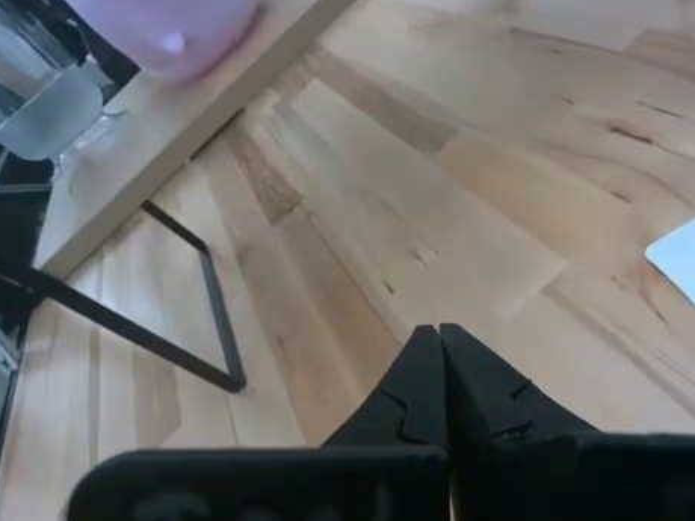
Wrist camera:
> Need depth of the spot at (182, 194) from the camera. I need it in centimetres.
61.4
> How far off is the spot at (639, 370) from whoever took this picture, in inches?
7.8
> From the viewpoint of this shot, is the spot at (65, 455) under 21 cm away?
nope
